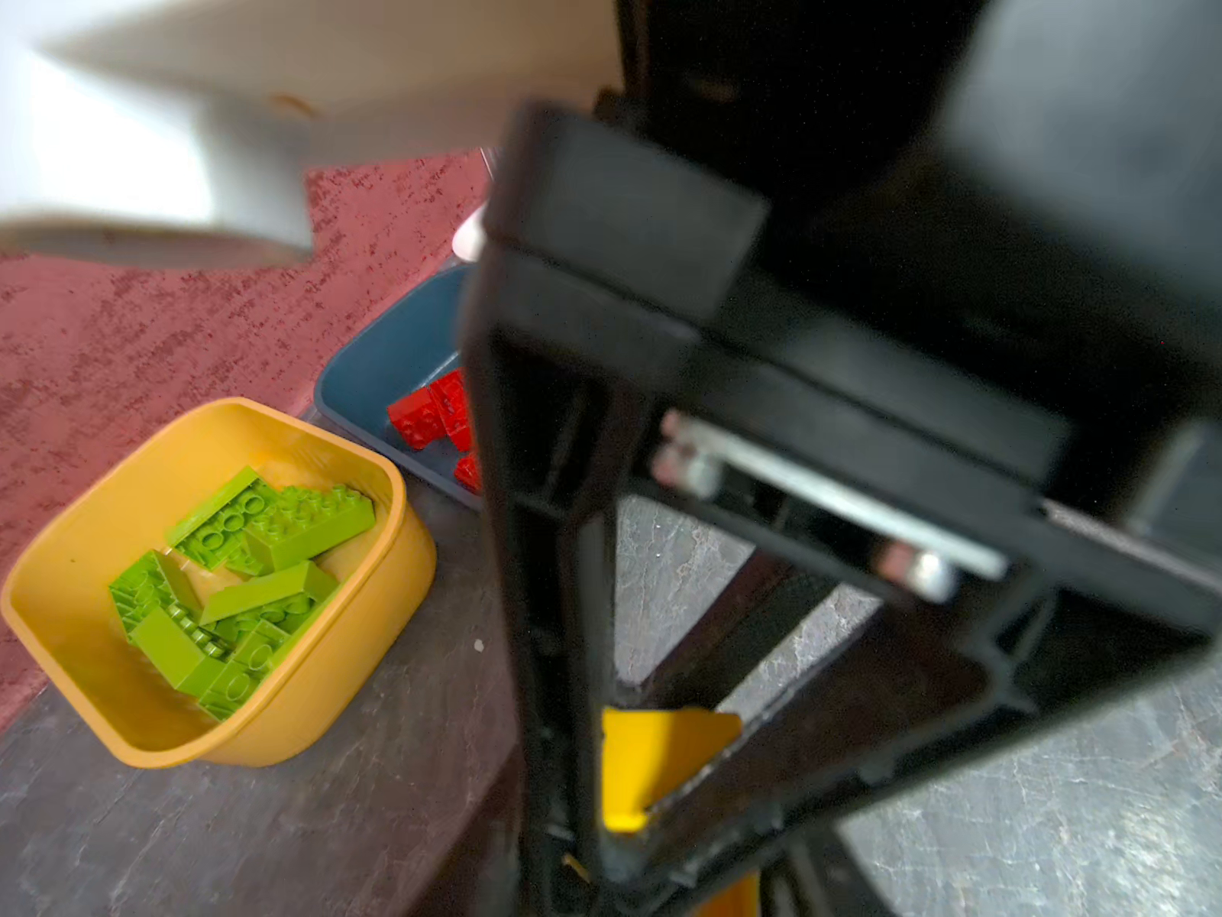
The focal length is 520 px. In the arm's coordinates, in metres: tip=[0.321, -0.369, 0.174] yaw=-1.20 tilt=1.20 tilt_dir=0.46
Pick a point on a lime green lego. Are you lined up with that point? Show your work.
Lime green lego: pixel (308, 523)
Spot straight below the gripper: (727, 859)
Error right in the image ≈ -0.241 m
Error up in the image ≈ 0.162 m
Image right, in the arm's axes = (cos(yaw), sin(yaw)) = (cos(-1.20), sin(-1.20)) = (0.362, -0.932)
Image up, in the arm's axes = (-sin(yaw), cos(yaw)) = (0.932, 0.362)
Move = error right · image right + error up · image up = -0.241 · (0.362, -0.932) + 0.162 · (0.932, 0.362) = (0.064, 0.283) m
Goal = tip + move = (0.321, -0.369) + (0.064, 0.283) = (0.385, -0.086) m
Distance to move = √(0.064² + 0.283²) = 0.290 m
Lined up (within 0.02 m)? 0.290 ≥ 0.02, so no
